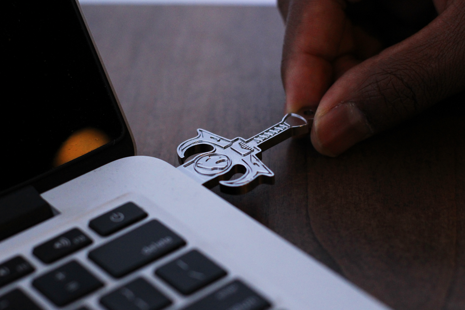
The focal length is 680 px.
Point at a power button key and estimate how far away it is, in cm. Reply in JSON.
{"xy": [117, 219], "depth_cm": 18.1}
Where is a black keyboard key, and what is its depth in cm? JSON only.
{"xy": [136, 248], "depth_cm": 17.2}
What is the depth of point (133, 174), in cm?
20.2
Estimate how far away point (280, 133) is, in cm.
24.4
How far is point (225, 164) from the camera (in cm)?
22.0
